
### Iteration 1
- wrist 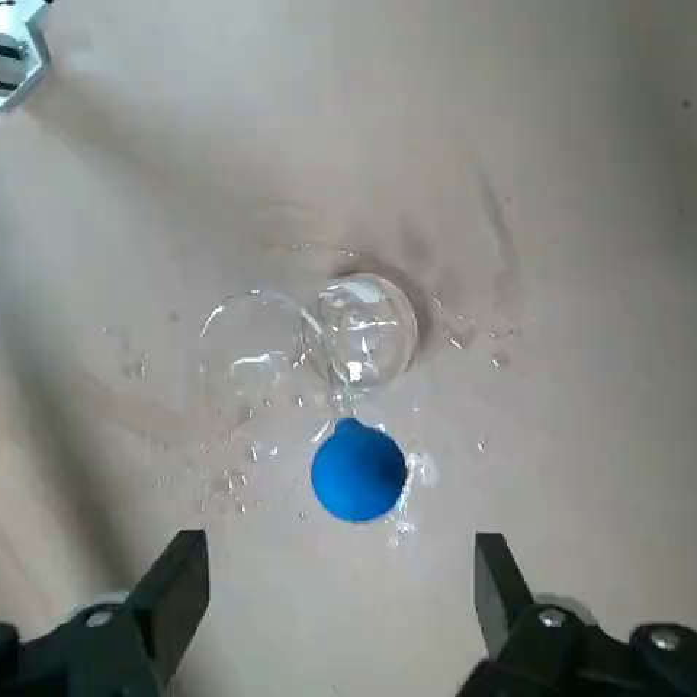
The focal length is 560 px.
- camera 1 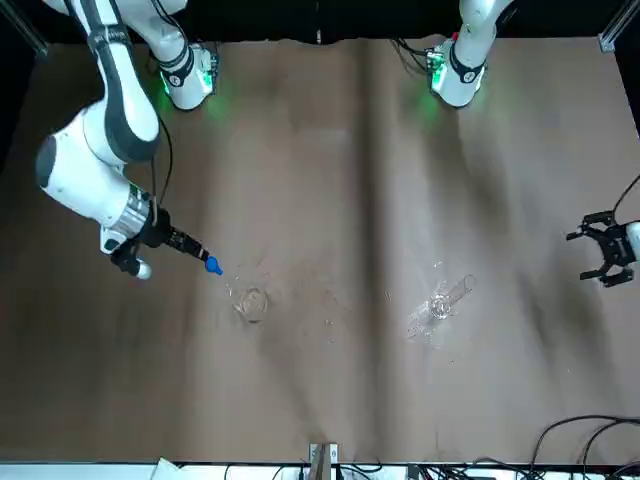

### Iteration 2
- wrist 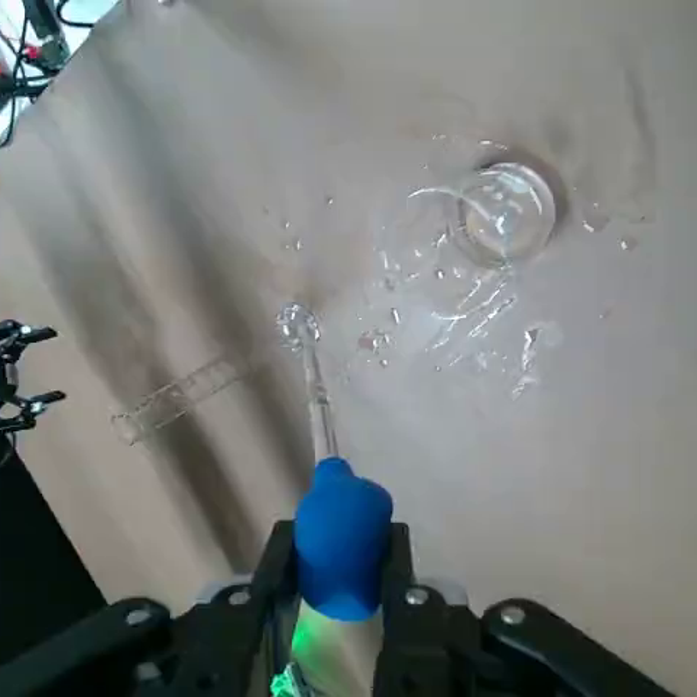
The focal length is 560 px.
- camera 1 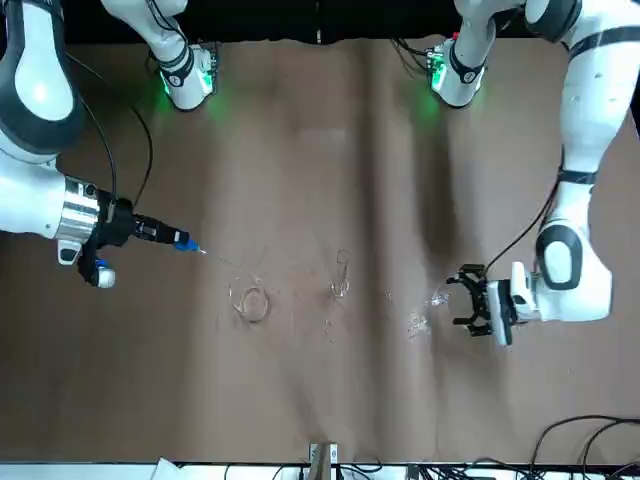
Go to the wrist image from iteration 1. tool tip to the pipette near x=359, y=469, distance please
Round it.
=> 0.03 meters
